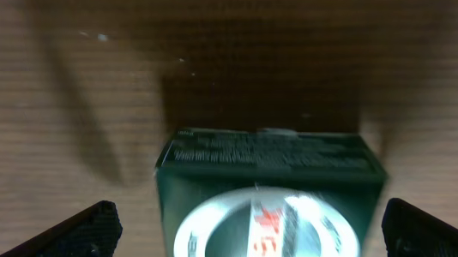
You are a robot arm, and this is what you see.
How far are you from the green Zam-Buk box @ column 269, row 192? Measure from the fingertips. 2.7 centimetres.
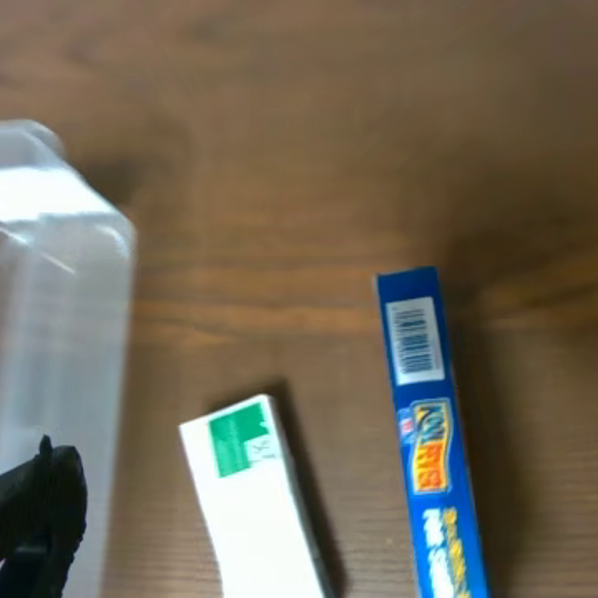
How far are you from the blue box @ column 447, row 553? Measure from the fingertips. 11.4 centimetres.
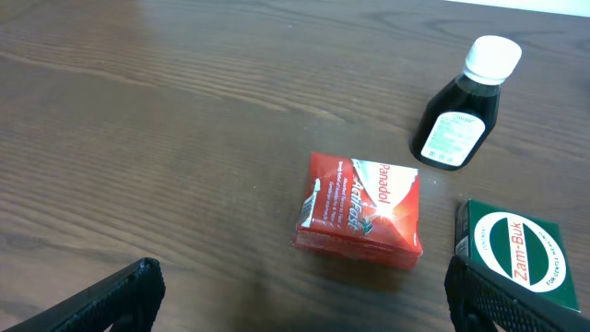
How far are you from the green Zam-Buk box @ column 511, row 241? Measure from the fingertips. 18.0 centimetres.
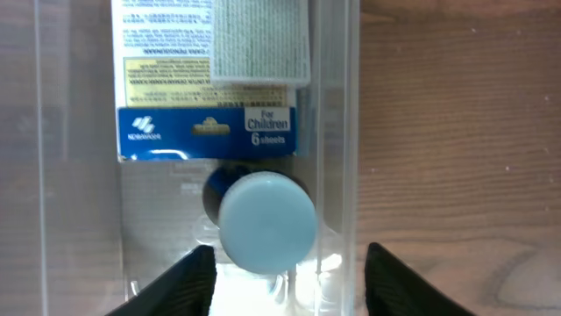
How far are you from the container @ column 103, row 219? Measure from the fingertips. 14.8 centimetres.
